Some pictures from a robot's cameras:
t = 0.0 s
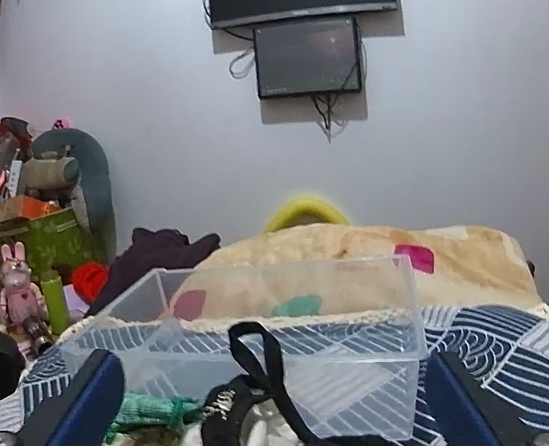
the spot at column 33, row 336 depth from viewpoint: 93.0 centimetres.
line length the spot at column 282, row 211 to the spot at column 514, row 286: 110.5 centimetres.
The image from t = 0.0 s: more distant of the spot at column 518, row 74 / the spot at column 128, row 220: The spot at column 128, row 220.
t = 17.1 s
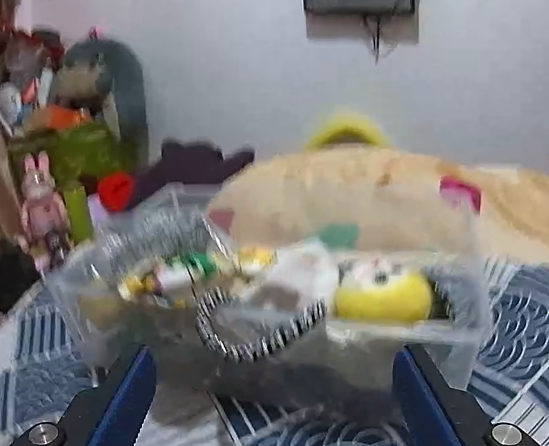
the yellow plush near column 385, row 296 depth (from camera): 18.9 centimetres.
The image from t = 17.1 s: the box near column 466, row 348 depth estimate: 16.5 centimetres.
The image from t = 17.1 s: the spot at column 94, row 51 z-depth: 166.6 centimetres.
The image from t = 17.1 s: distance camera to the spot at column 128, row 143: 179.3 centimetres.
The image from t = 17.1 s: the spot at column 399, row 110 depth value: 149.4 centimetres.
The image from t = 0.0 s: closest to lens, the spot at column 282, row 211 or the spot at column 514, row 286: The spot at column 514, row 286.
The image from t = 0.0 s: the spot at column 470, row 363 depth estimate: 27.9 centimetres.
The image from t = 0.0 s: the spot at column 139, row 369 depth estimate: 26.1 centimetres.
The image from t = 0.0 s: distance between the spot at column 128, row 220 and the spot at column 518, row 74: 183.0 centimetres.
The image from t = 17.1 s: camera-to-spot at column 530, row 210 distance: 68.8 centimetres.
